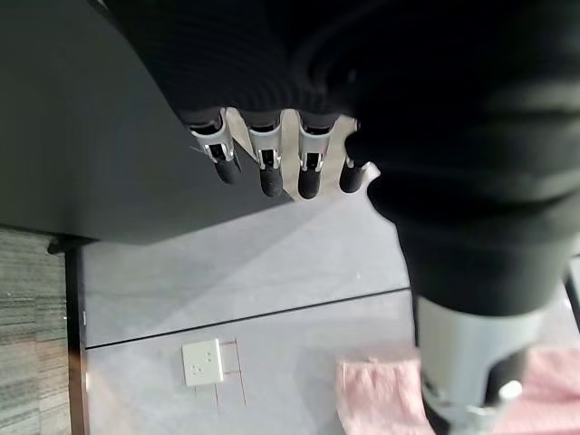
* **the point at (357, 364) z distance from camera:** 43 cm
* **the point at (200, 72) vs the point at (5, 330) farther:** the point at (5, 330)
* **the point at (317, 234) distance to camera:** 56 cm
